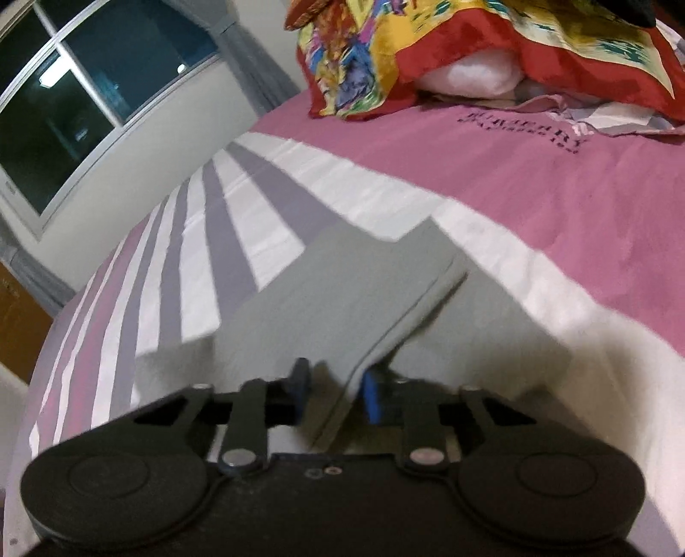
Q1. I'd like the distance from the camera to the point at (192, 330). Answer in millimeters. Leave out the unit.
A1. 300

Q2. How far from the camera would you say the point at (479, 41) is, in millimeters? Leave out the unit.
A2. 241

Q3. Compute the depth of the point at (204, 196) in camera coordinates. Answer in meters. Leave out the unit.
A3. 0.628

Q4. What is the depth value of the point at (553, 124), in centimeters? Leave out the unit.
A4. 25.6

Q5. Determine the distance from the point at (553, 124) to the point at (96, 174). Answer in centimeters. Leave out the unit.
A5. 197.2

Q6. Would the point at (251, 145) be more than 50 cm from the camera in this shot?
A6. yep

